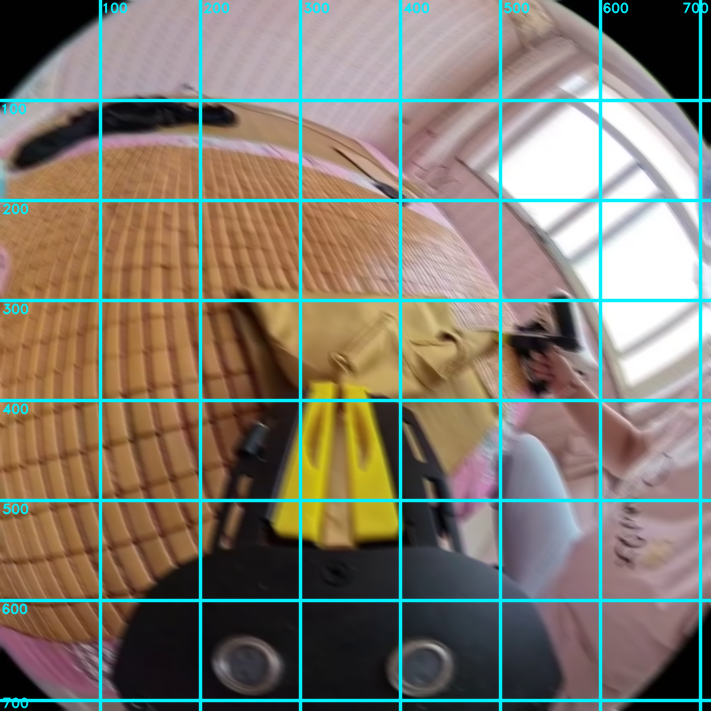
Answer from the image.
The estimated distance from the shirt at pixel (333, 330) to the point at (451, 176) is 213.9 cm.
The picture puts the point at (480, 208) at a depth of 157.8 cm.
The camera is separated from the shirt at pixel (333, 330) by 33.2 cm.
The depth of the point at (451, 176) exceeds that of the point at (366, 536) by 160.2 cm.
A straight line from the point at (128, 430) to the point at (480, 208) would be 219.6 cm long.
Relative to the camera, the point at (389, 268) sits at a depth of 53.2 cm.
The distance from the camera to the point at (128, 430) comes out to 14.3 cm.
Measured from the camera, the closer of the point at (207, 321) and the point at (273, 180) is the point at (207, 321).
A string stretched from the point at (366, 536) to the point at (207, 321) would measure 26.2 cm.
